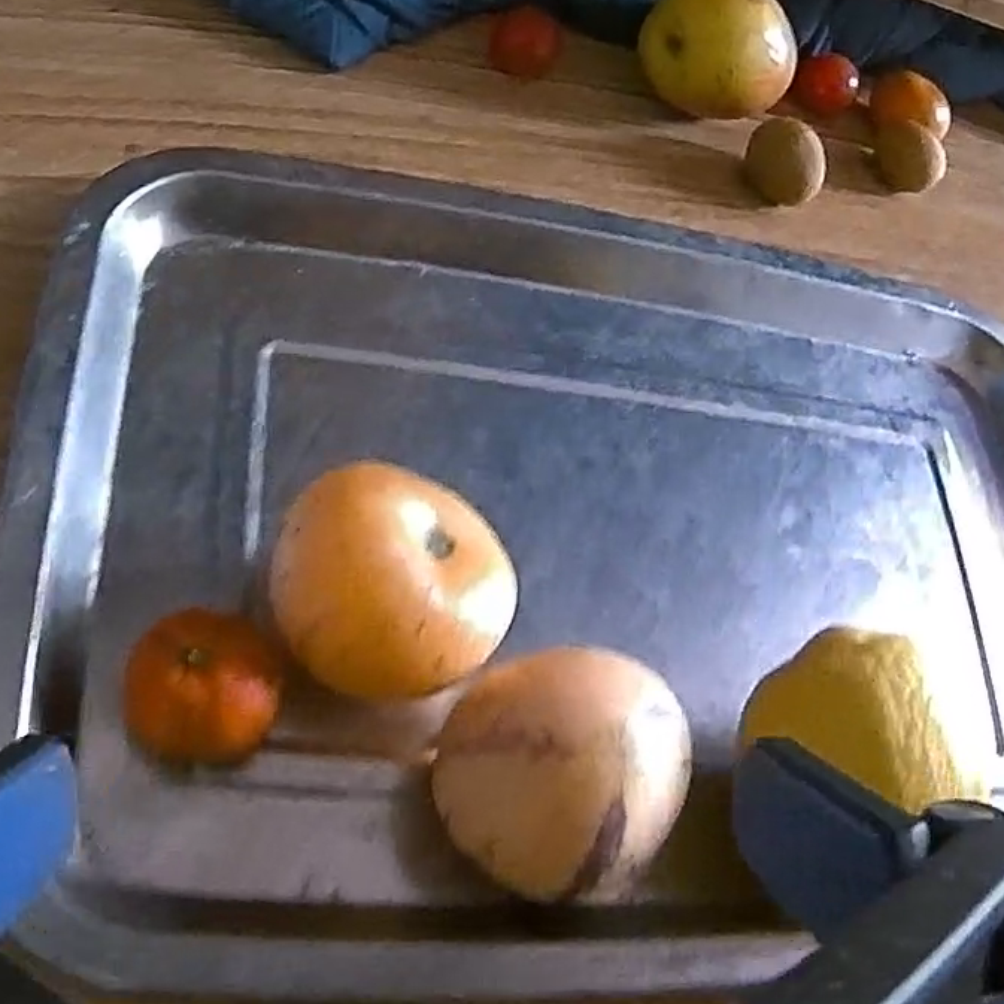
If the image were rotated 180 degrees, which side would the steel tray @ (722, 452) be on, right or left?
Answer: left
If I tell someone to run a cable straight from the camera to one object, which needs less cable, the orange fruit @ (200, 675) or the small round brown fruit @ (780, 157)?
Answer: the orange fruit
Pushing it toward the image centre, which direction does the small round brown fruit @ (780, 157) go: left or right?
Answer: left
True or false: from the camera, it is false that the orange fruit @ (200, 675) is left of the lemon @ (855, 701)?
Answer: false
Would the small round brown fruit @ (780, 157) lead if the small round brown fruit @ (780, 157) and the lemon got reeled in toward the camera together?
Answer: no
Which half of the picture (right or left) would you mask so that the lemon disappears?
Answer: right
